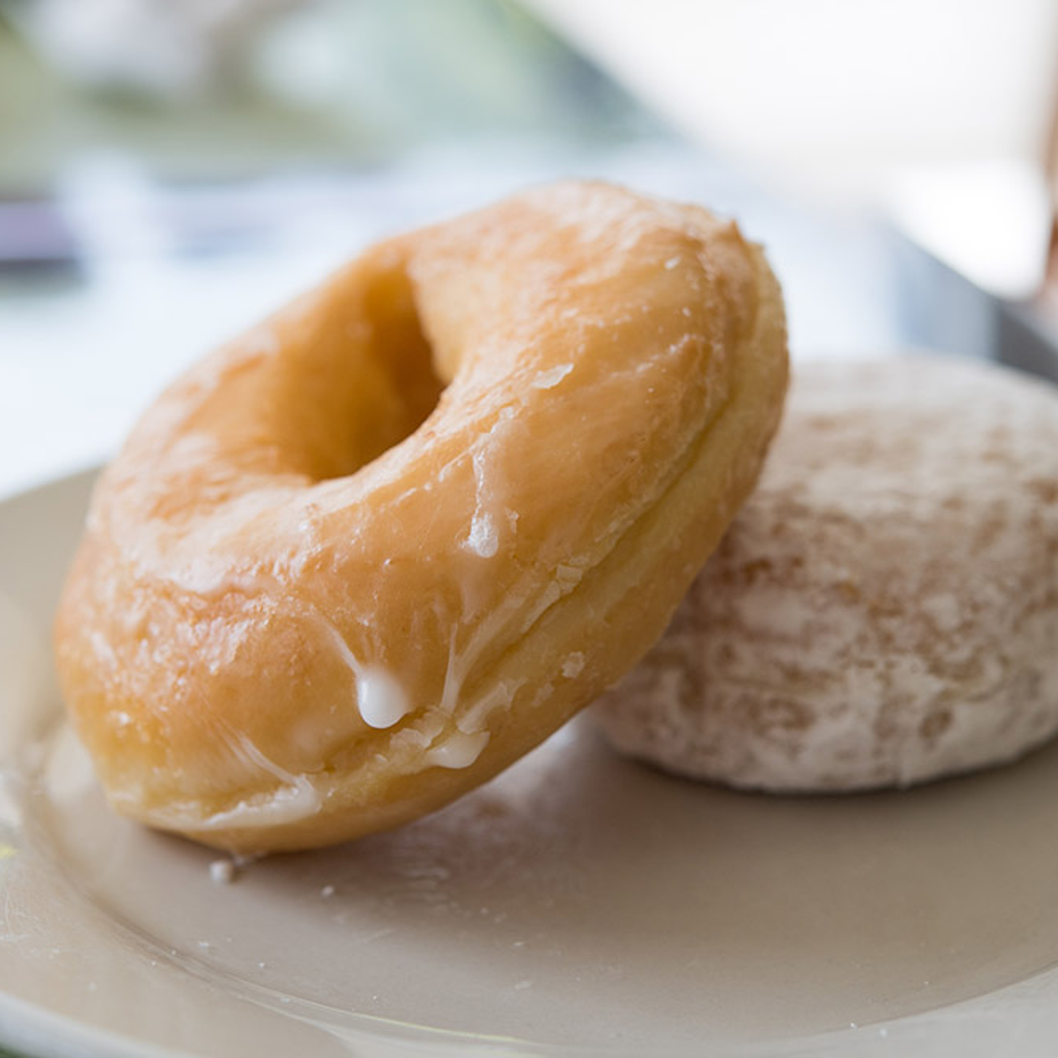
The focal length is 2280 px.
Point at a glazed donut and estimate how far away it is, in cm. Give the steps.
Location: (418, 515)
Endpoints: (99, 776), (756, 247)
Size in pixels = sqrt((756 - 99)^2 + (776 - 247)^2) = 843 px
Real size ≈ 10.0 cm
Distance = focal length * real size / size in pixels = 2280 * 10.0 / 843 = 27.0 cm
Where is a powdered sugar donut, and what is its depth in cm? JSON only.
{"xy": [896, 587], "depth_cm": 29.4}
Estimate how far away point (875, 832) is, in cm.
29.3
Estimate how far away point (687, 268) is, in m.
0.276
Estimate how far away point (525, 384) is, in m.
0.266
